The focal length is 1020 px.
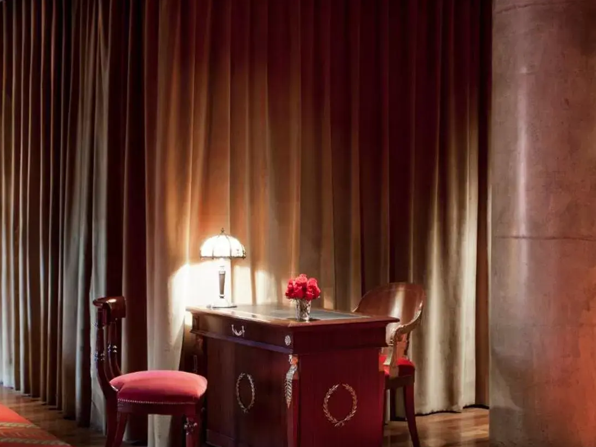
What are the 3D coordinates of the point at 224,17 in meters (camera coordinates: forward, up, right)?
(6.54, 1.31, -0.47)

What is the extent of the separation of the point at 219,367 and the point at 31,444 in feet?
4.31

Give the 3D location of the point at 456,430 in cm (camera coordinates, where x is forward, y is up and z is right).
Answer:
(694, -140, 107)

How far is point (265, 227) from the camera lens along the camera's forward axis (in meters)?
6.71

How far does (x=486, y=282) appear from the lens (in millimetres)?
7814

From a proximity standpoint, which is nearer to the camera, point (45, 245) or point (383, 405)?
point (383, 405)

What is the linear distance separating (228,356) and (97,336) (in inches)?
32.6

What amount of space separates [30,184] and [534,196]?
4.04 metres

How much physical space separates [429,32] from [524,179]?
6.46ft

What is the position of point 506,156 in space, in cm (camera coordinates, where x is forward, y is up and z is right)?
(622, 40, 126)

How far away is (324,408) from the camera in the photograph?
17.9ft

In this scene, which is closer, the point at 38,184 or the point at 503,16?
the point at 503,16

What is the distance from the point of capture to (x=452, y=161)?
768cm

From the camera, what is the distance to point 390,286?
6.74 m

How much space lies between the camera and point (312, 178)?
274 inches

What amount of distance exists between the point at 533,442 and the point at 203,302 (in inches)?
85.3

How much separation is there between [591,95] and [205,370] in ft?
9.21

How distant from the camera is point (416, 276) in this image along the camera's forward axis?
750 cm

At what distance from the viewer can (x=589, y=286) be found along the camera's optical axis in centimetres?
602

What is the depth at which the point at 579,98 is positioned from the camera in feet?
19.6

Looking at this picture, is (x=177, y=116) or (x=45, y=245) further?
(x=45, y=245)
